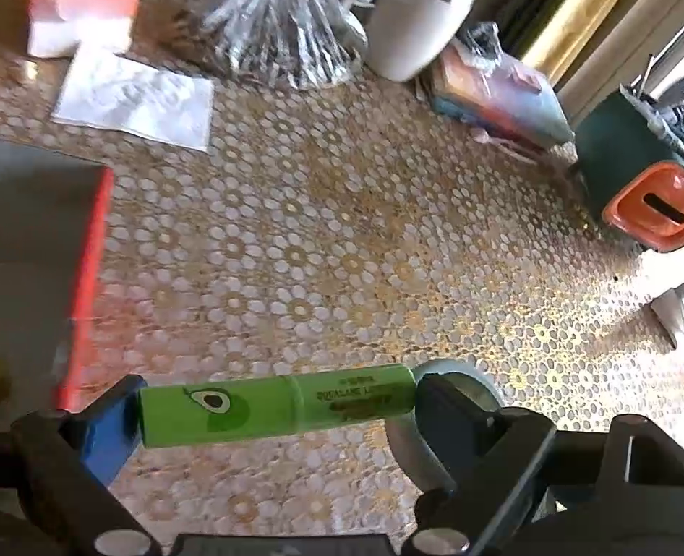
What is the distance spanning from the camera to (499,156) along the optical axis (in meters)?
0.610

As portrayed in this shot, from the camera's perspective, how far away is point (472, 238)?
0.511 m

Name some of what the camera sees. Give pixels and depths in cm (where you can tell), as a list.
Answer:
- red-edged white box (86, 272): 21.4 cm
- green-orange bin (650, 186): 56.4 cm
- green lip-balm tube (278, 406): 13.7 cm
- clear plastic bag (281, 19)
- paper sheet (137, 99): 41.1 cm
- white mug (419, 16): 51.4 cm

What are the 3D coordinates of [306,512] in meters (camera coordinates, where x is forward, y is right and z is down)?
(0.311, -0.019, 0.144)

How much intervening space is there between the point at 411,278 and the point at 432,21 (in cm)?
27.8

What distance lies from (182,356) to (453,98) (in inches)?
16.74

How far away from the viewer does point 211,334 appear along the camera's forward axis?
1.129ft

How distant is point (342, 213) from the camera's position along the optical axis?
451 mm

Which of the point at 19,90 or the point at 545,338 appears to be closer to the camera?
the point at 19,90

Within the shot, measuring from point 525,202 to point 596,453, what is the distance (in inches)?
21.20

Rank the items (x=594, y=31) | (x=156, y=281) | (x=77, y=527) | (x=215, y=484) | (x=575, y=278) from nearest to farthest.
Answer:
1. (x=77, y=527)
2. (x=215, y=484)
3. (x=156, y=281)
4. (x=575, y=278)
5. (x=594, y=31)

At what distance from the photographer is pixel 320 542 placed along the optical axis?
0.202 ft

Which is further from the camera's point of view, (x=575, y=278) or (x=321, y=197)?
(x=575, y=278)

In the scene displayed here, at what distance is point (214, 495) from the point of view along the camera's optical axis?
29.2 cm

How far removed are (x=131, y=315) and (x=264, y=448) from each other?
0.387ft

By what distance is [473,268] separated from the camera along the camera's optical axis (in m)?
0.489

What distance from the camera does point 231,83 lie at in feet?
1.548

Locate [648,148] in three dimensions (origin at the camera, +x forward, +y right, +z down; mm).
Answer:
(541, 356, -142)
